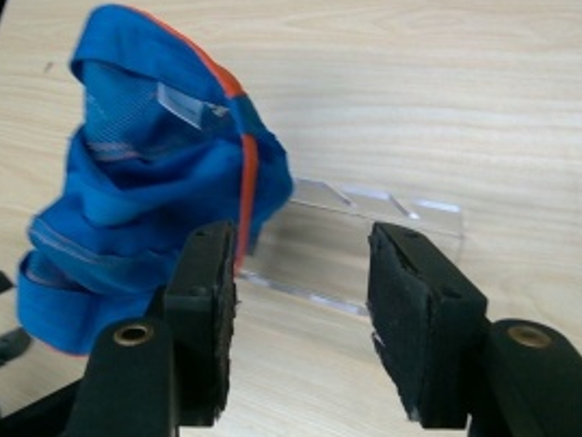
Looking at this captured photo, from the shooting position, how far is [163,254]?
0.726 ft

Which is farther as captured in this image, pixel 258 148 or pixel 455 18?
pixel 455 18

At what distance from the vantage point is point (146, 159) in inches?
8.84

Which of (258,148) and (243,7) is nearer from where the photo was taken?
(258,148)

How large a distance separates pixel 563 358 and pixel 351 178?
0.904ft

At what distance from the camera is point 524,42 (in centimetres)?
31.5

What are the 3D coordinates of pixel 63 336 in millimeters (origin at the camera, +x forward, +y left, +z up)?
(228, 114, -59)

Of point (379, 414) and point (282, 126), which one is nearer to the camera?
point (379, 414)

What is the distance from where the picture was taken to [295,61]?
0.374 meters

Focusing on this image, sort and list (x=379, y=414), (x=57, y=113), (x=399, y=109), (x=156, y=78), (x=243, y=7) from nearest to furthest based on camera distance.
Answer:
(x=156, y=78)
(x=379, y=414)
(x=399, y=109)
(x=243, y=7)
(x=57, y=113)

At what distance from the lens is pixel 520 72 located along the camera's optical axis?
312 millimetres

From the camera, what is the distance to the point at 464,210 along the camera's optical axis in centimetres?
30.6

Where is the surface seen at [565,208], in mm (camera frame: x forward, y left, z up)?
(287, -161, 6)

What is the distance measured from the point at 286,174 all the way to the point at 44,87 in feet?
1.166

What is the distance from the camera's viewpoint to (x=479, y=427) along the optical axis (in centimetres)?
7.3

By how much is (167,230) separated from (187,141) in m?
0.046

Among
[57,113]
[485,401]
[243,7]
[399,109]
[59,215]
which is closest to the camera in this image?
[485,401]

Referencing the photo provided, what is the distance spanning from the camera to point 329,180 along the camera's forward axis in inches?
13.51

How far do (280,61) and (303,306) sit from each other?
0.194m

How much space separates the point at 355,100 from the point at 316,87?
3.3 cm

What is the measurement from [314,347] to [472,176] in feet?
0.502

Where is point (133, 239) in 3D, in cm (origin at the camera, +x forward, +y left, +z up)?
(21.0, 7.2, -0.9)

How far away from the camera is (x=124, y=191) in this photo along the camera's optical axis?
0.202m
